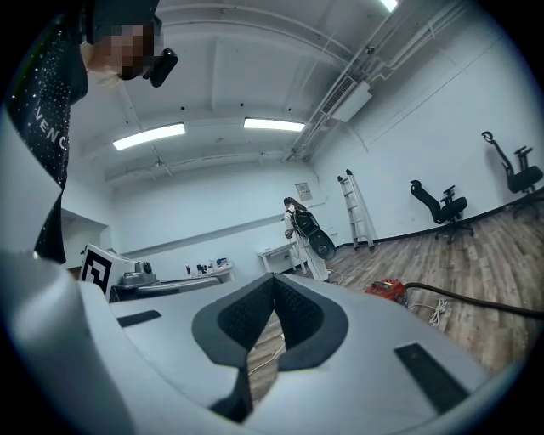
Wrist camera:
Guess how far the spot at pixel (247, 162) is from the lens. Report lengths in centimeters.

345.8 centimeters.

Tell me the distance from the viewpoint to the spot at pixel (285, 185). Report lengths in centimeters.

366.7 centimeters.

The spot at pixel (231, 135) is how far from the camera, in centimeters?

260.6 centimeters.

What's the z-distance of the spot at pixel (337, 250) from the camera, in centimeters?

358.2 centimeters.

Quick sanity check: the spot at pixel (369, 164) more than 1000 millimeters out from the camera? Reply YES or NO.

YES.

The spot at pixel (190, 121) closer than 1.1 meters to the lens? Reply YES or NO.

NO.

